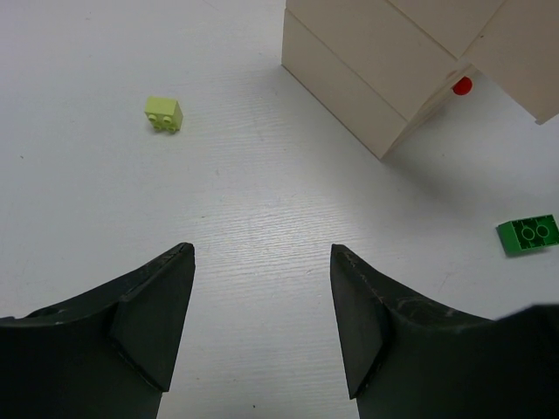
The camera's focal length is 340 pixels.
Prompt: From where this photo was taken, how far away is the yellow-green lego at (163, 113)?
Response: 36 cm.

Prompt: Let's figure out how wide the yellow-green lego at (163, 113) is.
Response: 4 cm.

